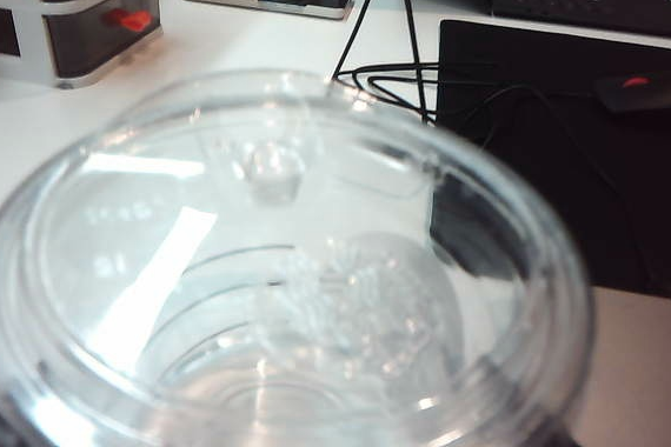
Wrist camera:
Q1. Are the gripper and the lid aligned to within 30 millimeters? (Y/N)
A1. N

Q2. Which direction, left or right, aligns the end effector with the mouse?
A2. right

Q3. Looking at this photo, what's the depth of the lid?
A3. 242 millimeters

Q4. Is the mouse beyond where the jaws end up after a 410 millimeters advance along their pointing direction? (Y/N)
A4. N

